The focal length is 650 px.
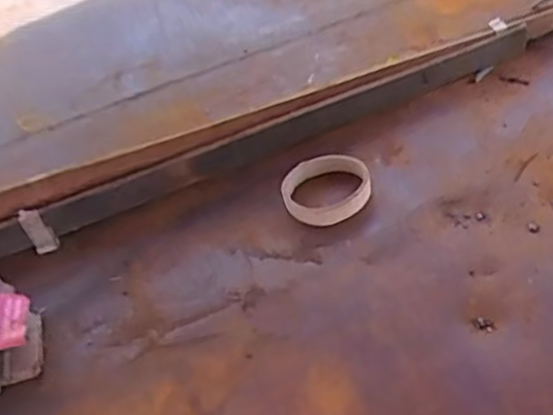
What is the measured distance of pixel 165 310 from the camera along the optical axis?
0.592 meters

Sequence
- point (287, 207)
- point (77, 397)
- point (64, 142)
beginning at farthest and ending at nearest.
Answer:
point (64, 142)
point (287, 207)
point (77, 397)

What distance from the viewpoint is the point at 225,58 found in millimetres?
935

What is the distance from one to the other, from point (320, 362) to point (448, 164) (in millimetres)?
271

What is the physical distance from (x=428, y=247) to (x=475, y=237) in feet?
0.150

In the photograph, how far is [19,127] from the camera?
2.790 feet

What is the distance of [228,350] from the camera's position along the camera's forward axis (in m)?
0.549

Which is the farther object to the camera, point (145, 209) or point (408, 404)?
point (145, 209)

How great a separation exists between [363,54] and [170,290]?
46.1cm

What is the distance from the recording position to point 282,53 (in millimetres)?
932

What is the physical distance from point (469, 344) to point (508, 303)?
0.056 m

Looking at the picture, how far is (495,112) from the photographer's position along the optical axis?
73.6 cm

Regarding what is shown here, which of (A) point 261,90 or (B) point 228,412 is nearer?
(B) point 228,412

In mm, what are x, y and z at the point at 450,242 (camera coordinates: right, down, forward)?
(163, 32, 590)

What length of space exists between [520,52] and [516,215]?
30.2cm

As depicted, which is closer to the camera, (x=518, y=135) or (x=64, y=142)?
(x=518, y=135)

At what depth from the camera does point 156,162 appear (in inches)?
27.92

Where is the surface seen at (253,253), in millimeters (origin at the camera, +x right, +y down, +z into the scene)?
(-18, 45, 629)

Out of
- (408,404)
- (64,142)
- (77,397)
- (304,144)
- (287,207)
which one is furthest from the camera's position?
(64,142)

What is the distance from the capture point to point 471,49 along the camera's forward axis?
31.38 inches

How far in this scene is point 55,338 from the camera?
0.594 meters

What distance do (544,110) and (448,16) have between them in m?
0.313

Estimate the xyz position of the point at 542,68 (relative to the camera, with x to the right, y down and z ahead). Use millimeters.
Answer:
(335, -176, 798)
